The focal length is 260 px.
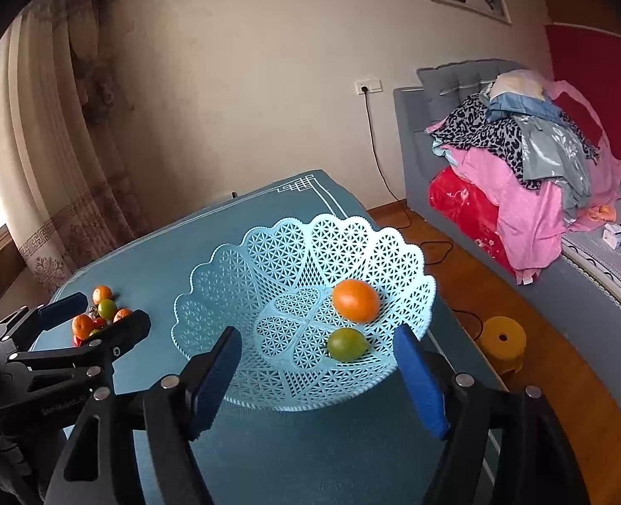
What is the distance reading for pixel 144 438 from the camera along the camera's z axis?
0.16 metres

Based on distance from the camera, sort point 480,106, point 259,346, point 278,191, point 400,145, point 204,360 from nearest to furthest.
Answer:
point 204,360
point 259,346
point 278,191
point 480,106
point 400,145

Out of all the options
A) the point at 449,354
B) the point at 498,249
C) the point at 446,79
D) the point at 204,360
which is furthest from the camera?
the point at 446,79

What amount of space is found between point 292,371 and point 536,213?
105.0 centimetres

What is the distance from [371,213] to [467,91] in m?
1.11

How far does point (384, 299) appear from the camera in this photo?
0.728ft

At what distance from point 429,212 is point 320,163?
750mm

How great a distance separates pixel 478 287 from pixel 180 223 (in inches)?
48.05

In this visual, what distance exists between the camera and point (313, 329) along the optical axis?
22.2 cm

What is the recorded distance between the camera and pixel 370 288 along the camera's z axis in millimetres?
211

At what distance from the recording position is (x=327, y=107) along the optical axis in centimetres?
135.2

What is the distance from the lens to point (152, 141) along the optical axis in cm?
118.3

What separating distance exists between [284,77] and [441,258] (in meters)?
1.33

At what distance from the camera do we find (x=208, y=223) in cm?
50.0

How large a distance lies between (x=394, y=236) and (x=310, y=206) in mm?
218

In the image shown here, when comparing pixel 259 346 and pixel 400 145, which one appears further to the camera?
pixel 400 145

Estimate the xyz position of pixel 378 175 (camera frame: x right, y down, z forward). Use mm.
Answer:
(451, -520, 1636)

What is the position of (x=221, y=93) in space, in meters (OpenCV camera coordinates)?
(-0.497, -0.882, 1.170)

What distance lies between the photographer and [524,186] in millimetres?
724

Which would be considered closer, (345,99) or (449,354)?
(449,354)

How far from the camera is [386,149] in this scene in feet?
5.11

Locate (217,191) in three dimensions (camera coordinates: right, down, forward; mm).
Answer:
(-558, -368, 1444)

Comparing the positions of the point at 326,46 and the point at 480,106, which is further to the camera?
the point at 326,46
